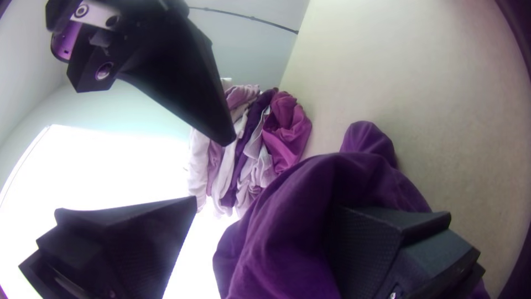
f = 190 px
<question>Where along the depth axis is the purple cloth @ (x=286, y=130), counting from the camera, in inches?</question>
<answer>11.6 in</answer>
